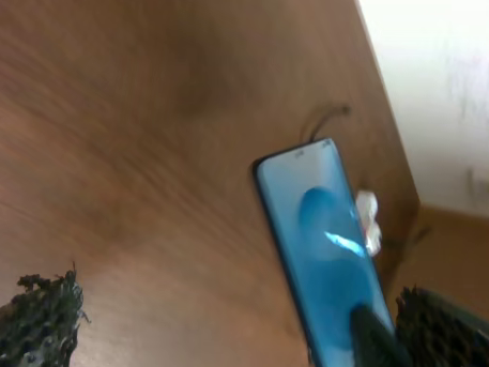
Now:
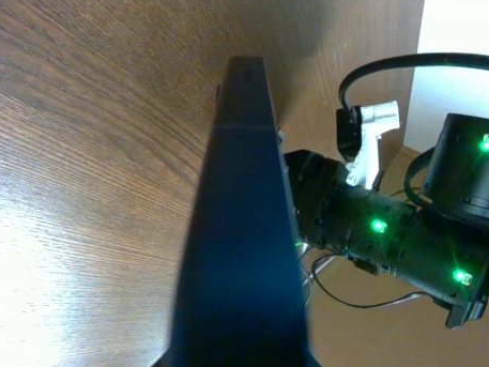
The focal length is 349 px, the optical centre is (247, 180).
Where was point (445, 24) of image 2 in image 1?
[398, 74]
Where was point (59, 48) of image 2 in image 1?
[50, 77]
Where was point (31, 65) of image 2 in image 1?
[31, 87]
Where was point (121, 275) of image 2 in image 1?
[115, 287]
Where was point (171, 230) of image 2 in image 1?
[160, 248]
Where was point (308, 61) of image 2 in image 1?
[265, 104]
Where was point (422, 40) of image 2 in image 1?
[386, 93]
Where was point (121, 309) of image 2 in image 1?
[119, 330]
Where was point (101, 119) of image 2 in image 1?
[84, 131]
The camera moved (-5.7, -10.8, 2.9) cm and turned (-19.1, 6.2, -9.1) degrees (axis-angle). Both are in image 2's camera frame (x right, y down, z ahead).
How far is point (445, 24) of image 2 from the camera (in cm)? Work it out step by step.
Same point in image 1: (398, 74)
Lens distortion: small
Without the rotation = (398, 74) rotated by (19.1, -6.2, 9.1) degrees = (401, -36)
Shift in y = -36 − 24 = -60 px
Pixels from centre = -36 − 180 = -216 px
Depth = (focal length × move down − pixels from centre × move ahead) ÷ shift = (349 × (-10.8) − (-216) × 2.9) ÷ (-60) = (-3769.2 − (-626.4)) ÷ (-60) = -3142.8 ÷ (-60) = 52.4 cm
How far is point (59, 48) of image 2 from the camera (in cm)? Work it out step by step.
Same point in image 1: (50, 77)
Lens distortion: small
Without the rotation = (50, 77) rotated by (19.1, -6.2, 9.1) degrees = (-17, -130)
Shift in y = -130 − 48 = -178 px
Pixels from centre = -130 − 180 = -310 px
Depth = (focal length × move down − pixels from centre × move ahead) ÷ shift = (349 × (-10.8) − (-310) × 2.9) ÷ (-178) = (-3769.2 − (-899)) ÷ (-178) = -2870.2 ÷ (-178) = 16.1 cm
